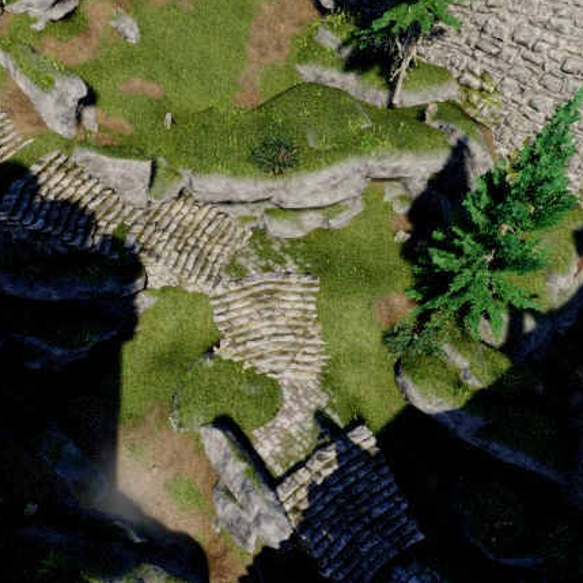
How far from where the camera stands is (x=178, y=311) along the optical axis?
1652cm

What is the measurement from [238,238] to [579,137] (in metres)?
13.9

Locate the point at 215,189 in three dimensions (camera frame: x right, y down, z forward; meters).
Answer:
(-3.12, -4.01, 17.25)

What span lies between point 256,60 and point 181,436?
17412 mm

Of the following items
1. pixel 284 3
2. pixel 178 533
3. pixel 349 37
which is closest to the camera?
pixel 178 533

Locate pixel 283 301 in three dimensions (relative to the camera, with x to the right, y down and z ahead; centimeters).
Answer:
(-41, 41, 1693)

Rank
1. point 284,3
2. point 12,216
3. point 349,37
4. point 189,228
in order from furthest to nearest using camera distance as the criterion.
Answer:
point 284,3 → point 349,37 → point 189,228 → point 12,216

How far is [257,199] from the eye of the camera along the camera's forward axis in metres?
17.7

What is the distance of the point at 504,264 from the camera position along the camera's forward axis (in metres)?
15.6

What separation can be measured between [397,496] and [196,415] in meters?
7.33

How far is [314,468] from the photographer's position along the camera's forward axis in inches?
556

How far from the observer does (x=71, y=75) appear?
1573 centimetres

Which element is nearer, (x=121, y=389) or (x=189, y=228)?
(x=121, y=389)

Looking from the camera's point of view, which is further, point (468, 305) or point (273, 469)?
point (468, 305)

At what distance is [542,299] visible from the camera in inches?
729

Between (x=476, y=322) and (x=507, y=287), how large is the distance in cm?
200

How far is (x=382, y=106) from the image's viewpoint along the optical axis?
805 inches

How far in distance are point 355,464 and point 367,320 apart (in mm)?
5160

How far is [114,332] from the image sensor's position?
51.5 ft

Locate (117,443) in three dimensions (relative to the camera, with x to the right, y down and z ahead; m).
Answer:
(-6.40, 5.59, 15.04)

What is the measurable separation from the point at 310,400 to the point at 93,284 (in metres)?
8.81

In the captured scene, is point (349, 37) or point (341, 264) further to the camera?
point (349, 37)

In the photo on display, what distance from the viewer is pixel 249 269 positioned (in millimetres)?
17274
